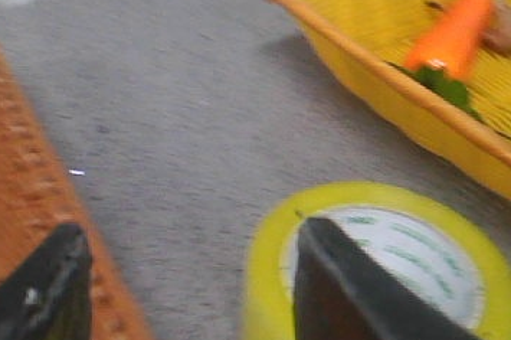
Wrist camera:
[request] From the wrist camera view, how far is the tape from the fingertips?
A: 15 centimeters
B: 24 centimeters
[reply] B
[request] How much lateral travel brings the tool tip in line with the carrot?
A: 17 centimeters left
B: 17 centimeters right
[reply] B
[request] How far should the end effector advance along its axis to be level with the carrot?
A: 167 centimeters
B: 34 centimeters
C: 58 centimeters
D: 98 centimeters
[reply] B
